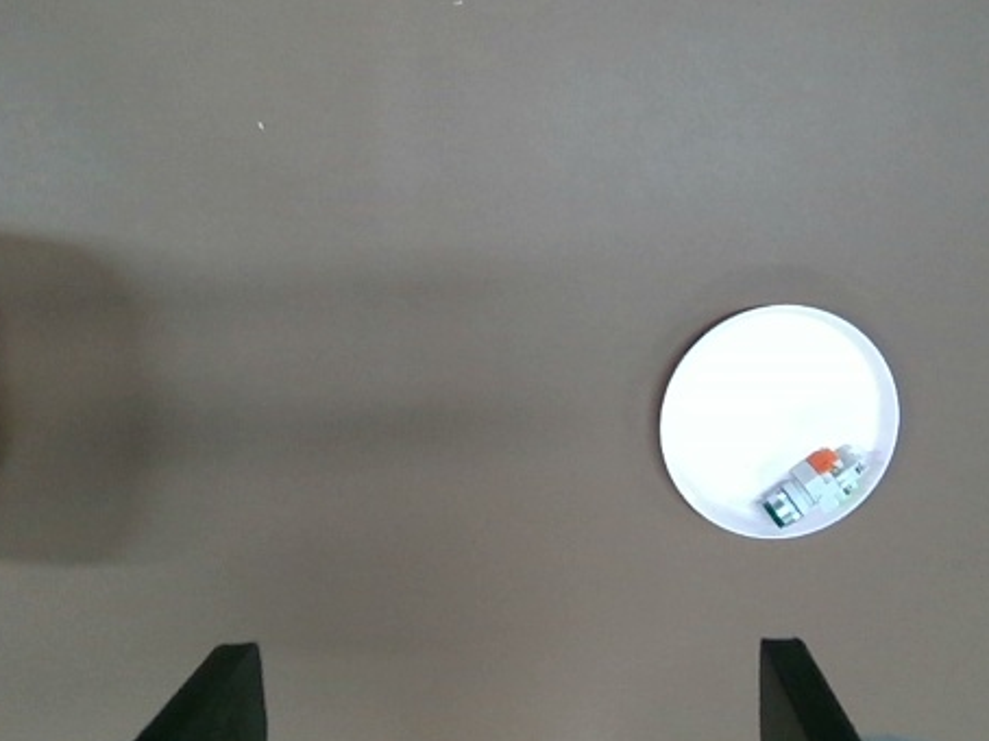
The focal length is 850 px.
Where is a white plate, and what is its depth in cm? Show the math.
Location: (750, 402)
Edge pixels: (658, 422), (898, 422)
Apparent size = 898 - 658 = 240 px
True size ≈ 18.8 cm
Depth = focal length · true size / apparent size = 850 · 18.8 / 240 = 66.6 cm
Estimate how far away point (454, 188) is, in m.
0.62
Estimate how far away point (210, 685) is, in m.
0.13
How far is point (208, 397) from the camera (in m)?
0.64
